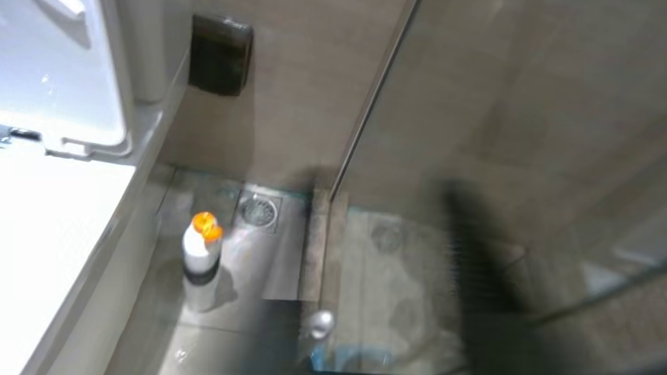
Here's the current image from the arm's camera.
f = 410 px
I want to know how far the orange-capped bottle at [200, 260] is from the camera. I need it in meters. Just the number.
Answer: 0.637
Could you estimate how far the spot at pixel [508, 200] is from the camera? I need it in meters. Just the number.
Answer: 0.938
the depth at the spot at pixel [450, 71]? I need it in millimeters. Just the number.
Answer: 695
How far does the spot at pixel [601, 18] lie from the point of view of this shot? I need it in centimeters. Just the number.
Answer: 60.5
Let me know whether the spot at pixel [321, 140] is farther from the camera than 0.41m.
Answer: yes
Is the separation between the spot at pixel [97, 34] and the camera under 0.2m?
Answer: no
